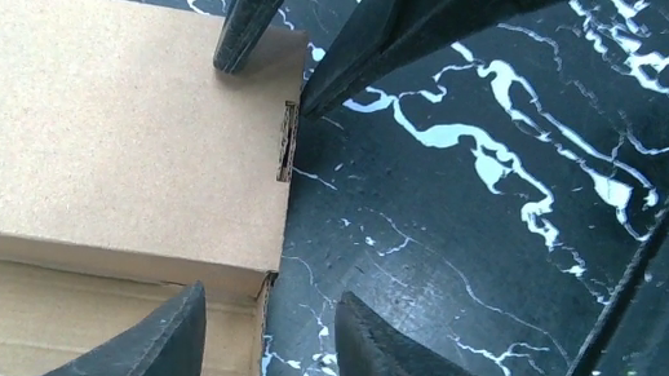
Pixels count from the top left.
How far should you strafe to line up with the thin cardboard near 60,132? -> left by 0.069 m
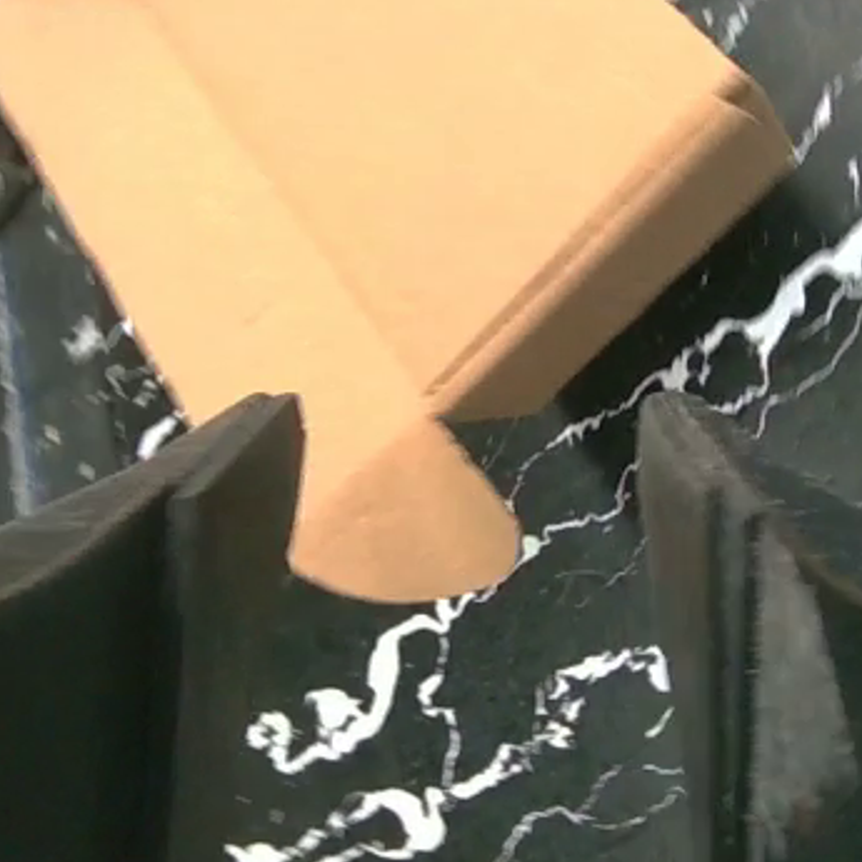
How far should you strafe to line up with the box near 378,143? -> left by 0.021 m
